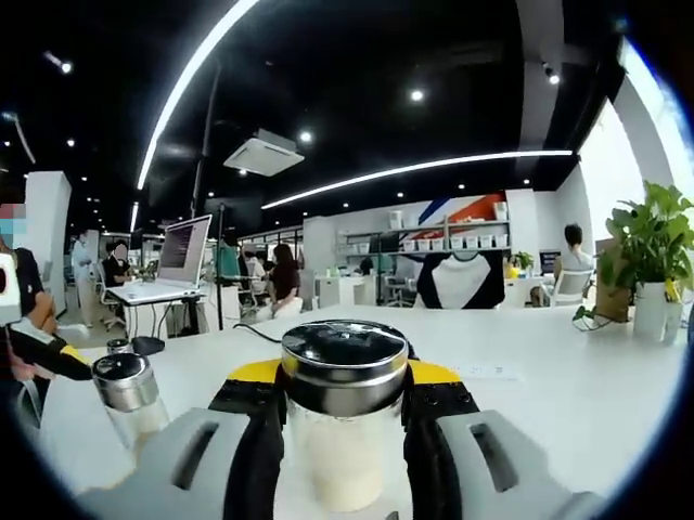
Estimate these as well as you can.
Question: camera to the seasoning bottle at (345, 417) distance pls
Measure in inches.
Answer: 3.0 in

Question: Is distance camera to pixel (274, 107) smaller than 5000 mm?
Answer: yes

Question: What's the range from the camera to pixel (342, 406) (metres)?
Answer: 0.075 m

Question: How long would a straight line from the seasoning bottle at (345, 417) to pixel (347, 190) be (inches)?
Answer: 218.4 in

